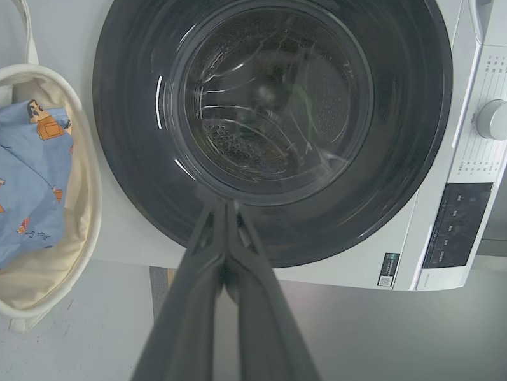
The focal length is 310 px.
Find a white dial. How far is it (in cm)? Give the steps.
Location: (497, 119)
Edge pixels: (491, 138), (499, 99)
Size in the image = sqrt((499 - 491)**2 + (138 - 99)**2) = 40 px
True size ~ 5.8 cm
Depth = focal length * true size / size in the image = 310 * 5.8 / 40 = 45.0 cm
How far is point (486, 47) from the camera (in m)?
0.41
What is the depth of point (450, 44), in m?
0.39
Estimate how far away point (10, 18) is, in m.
0.47
